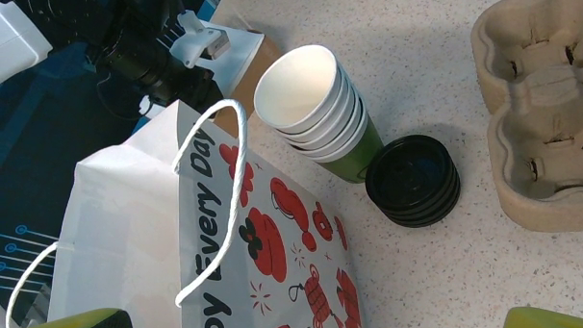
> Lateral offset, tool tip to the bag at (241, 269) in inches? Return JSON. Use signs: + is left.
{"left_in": 1.7}
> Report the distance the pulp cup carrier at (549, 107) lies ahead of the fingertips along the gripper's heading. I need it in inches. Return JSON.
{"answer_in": 9.0}
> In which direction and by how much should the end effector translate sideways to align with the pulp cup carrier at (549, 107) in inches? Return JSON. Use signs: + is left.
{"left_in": -7.5}
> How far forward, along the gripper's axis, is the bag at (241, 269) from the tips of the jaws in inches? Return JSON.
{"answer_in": 4.6}
